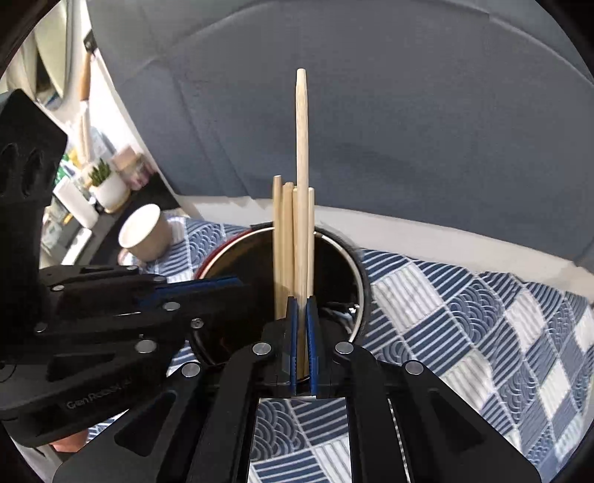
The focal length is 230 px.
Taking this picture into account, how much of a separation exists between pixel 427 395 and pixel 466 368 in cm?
23.2

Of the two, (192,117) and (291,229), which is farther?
(192,117)

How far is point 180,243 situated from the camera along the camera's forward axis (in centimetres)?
38.7

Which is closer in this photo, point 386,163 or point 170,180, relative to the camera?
point 386,163

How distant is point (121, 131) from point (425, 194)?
0.63 metres

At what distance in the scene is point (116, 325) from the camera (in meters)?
0.06

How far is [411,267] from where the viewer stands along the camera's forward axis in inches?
11.13

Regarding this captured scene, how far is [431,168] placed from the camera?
234 mm

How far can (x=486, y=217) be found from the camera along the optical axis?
24.5 cm

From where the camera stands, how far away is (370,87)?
0.19 m

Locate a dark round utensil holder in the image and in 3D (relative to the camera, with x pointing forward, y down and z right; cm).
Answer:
[356,275], at (12.1, 1.5, 3.3)

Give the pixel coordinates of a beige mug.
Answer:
(147, 232)

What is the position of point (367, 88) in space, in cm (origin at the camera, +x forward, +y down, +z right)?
(18.8, -16.6, 7.4)

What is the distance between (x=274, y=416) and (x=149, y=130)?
520 millimetres

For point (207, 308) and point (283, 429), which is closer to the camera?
point (207, 308)

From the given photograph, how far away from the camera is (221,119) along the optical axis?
28.4 centimetres

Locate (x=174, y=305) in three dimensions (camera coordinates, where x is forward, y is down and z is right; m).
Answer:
(0.085, 0.025, -0.052)

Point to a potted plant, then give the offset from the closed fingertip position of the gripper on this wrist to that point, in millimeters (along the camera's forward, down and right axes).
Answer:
[106, 185], offset (228, -172, -416)

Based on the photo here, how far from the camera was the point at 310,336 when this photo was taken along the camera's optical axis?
8.9 centimetres

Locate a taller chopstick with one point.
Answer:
(303,167)

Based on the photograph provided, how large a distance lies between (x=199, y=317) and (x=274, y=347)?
3.5 cm
